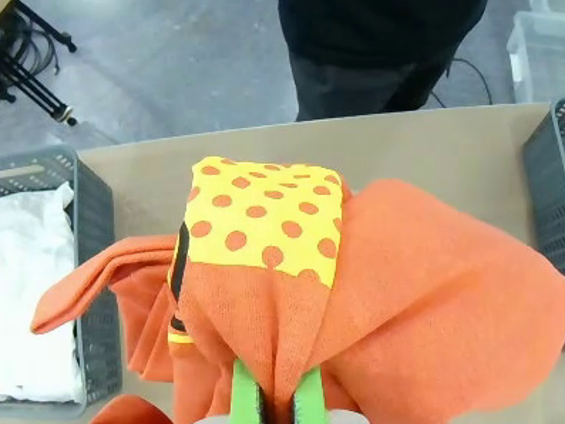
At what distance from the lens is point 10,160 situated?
0.560 m

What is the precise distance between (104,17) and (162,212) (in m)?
1.403

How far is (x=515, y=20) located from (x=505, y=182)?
1.114 metres

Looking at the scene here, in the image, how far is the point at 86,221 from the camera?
21.89 inches

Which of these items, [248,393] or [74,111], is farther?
[74,111]

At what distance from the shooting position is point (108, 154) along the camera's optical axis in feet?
2.217

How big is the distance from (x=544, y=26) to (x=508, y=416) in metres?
1.385

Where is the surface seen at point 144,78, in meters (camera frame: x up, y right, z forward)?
(0.454, -0.468, 1.668)

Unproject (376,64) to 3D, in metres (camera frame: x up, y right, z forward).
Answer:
(0.222, 0.141, 0.745)

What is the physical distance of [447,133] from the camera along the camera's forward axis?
25.38 inches

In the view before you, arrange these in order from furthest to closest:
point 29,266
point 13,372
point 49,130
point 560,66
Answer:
point 49,130 > point 560,66 > point 29,266 > point 13,372

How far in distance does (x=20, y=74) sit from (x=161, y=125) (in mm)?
487

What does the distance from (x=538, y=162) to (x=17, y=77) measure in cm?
137.8

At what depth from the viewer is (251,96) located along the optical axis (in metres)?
1.621

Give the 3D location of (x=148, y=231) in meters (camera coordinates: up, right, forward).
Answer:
(-0.024, -0.173, 0.648)

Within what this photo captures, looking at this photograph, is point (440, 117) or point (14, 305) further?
point (440, 117)

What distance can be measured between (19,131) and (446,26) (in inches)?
61.60

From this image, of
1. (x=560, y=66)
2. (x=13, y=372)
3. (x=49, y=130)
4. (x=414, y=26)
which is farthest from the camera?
(x=49, y=130)

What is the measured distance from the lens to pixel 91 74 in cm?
169.3

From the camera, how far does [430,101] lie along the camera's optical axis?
158.9 centimetres

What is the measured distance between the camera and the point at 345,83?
812 mm

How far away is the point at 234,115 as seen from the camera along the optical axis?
1.610 metres

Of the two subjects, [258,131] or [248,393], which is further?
[258,131]
